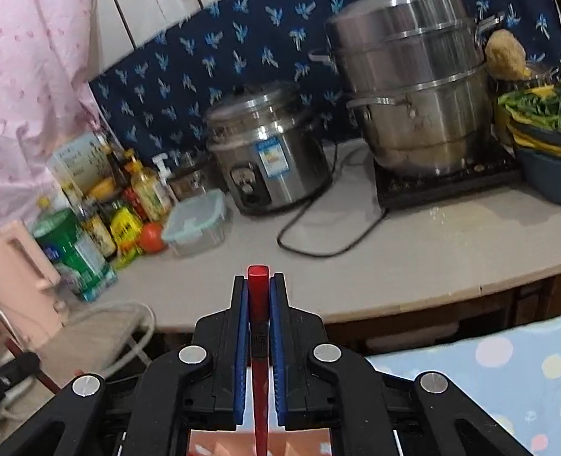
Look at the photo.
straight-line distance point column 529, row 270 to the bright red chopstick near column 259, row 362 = 16.9 inches.
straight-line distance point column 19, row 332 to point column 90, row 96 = 32.2 inches.
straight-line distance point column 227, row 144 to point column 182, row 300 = 13.1 inches.
